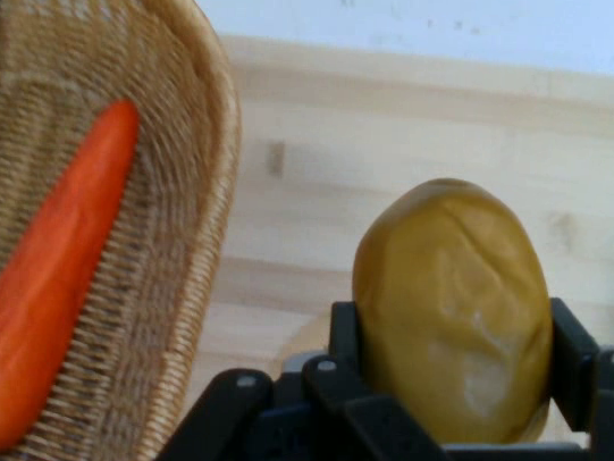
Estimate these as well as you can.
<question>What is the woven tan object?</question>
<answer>It is a wicker basket.</answer>
<question>How far is the spot at pixel (x=586, y=234) from me, looking through this camera in millimetres? A rough figure will do.</question>
<answer>346</answer>
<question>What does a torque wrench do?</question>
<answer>It tightens a bolt or nut to a chosen torque.</answer>
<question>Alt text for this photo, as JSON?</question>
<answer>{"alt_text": "A black gripper around a rounded mustard-brown object, next to a wicker container holding a long orange-red item on a pale wooden surface."}</answer>
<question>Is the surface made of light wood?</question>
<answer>Yes, the surface looks like light-coloured wood.</answer>
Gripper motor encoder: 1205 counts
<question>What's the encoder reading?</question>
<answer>1205 counts</answer>
